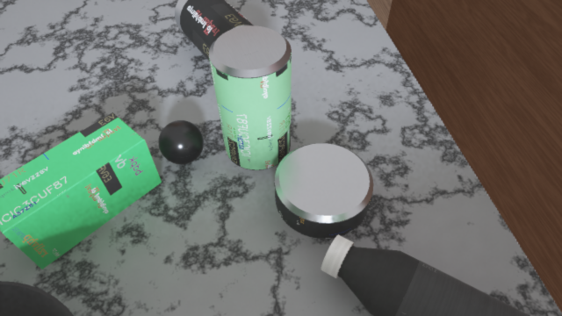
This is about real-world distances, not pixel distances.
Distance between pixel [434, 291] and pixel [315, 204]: 0.109 m
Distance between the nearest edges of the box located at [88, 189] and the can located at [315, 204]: 0.110 m
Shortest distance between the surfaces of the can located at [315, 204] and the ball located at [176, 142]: 0.080 m
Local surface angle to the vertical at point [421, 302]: 62°
